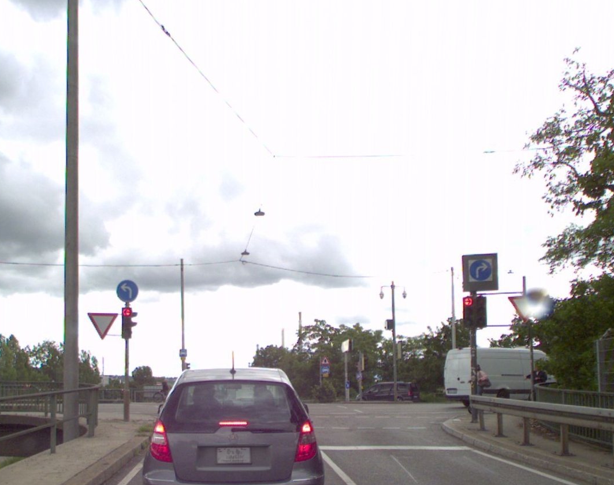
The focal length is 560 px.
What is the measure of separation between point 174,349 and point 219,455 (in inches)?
1529

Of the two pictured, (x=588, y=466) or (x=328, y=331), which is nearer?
(x=588, y=466)

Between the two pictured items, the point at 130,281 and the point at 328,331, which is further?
the point at 328,331

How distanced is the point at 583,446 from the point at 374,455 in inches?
150

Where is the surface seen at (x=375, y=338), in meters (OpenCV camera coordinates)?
(6.82, 9.83, 58.42)

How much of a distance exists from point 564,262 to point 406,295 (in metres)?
9.92

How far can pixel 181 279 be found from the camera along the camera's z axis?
4632cm

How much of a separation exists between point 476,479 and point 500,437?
4.30m

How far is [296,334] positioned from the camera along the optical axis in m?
76.2

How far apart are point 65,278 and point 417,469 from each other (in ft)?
25.8

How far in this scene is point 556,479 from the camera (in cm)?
773

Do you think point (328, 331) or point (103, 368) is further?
point (328, 331)

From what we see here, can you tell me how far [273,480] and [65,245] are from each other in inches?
335

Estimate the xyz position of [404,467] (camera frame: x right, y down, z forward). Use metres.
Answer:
(1.52, 3.48, 8.54)

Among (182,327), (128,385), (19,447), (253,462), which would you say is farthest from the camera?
(182,327)

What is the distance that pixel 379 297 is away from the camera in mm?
30209

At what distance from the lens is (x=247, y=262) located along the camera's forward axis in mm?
37467

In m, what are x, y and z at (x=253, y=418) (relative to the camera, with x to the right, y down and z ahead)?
(-0.52, 1.68, 5.25)

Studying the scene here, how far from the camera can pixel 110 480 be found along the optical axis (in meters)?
6.91

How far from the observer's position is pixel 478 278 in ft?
53.1

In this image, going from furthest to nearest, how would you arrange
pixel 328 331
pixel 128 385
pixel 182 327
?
1. pixel 328 331
2. pixel 182 327
3. pixel 128 385

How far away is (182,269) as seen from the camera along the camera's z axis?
4651 cm

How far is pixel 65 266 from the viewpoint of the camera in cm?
1138
